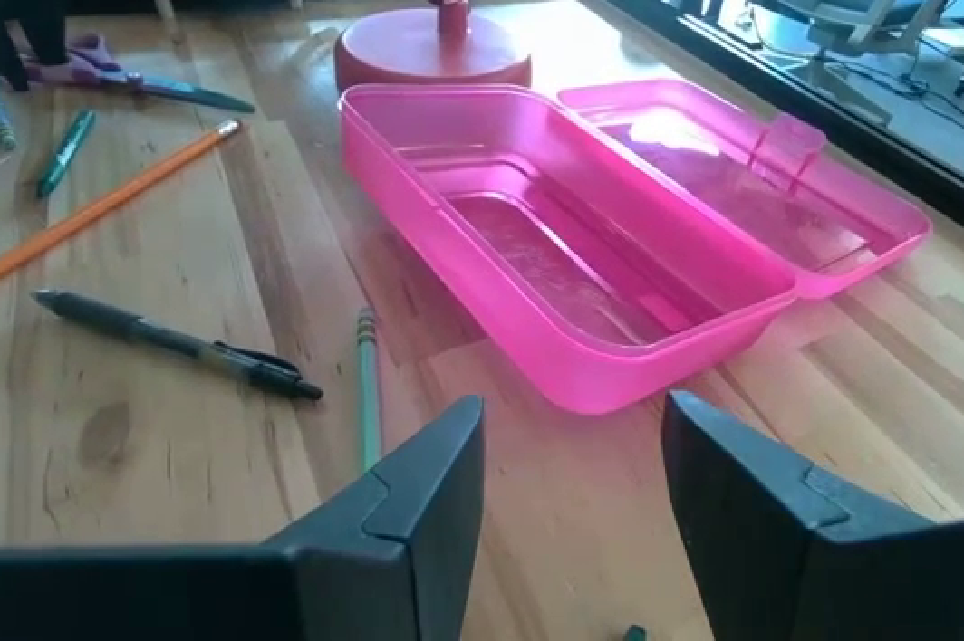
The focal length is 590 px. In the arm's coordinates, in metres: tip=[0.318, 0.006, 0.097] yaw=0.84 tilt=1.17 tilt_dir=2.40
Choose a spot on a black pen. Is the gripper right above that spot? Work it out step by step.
Black pen: at (178, 344)
Where the gripper would land: (543, 622)
Offset right in the image ≈ -0.147 m
Offset up in the image ≈ 0.099 m
Image right, in the arm's axes = (cos(yaw), sin(yaw)) = (cos(0.84), sin(0.84)) = (0.667, 0.745)
Image up, in the arm's axes = (-sin(yaw), cos(yaw)) = (-0.745, 0.667)
Move = offset right × image right + offset up × image up = -0.147 × (0.667, 0.745) + 0.099 × (-0.745, 0.667) = (-0.172, -0.043) m
Target = tip + move = (0.318, 0.006) + (-0.172, -0.043) = (0.146, -0.037) m
Length of the move = √((-0.172)² + (-0.043)²) = 0.177 m
Lined up (within 0.02 m)? 0.177 ≥ 0.02, so no
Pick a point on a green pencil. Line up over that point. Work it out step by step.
Green pencil: at (368, 388)
Where the gripper would land: (543, 622)
Offset right in the image ≈ -0.067 m
Offset up in the image ≈ 0.084 m
Image right, in the arm's axes = (cos(yaw), sin(yaw)) = (cos(0.84), sin(0.84)) = (0.667, 0.745)
Image up, in the arm's axes = (-sin(yaw), cos(yaw)) = (-0.745, 0.667)
Move = offset right × image right + offset up × image up = -0.067 × (0.667, 0.745) + 0.084 × (-0.745, 0.667) = (-0.107, 0.006) m
Target = tip + move = (0.318, 0.006) + (-0.107, 0.006) = (0.211, 0.012) m
Length of the move = √((-0.107)² + 0.006²) = 0.107 m
Lined up before moving (within 0.02 m)? 0.107 ≥ 0.02, so no
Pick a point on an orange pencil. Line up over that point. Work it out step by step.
Orange pencil: at (89, 210)
Where the gripper would land: (543, 622)
Offset right in the image ≈ -0.226 m
Offset up in the image ≈ 0.184 m
Image right, in the arm's axes = (cos(yaw), sin(yaw)) = (cos(0.84), sin(0.84)) = (0.667, 0.745)
Image up, in the arm's axes = (-sin(yaw), cos(yaw)) = (-0.745, 0.667)
Move = offset right × image right + offset up × image up = -0.226 × (0.667, 0.745) + 0.184 × (-0.745, 0.667) = (-0.288, -0.046) m
Target = tip + move = (0.318, 0.006) + (-0.288, -0.046) = (0.030, -0.040) m
Length of the move = √((-0.288)² + (-0.046)²) = 0.292 m
Lined up before moving (within 0.02 m)? 0.292 ≥ 0.02, so no
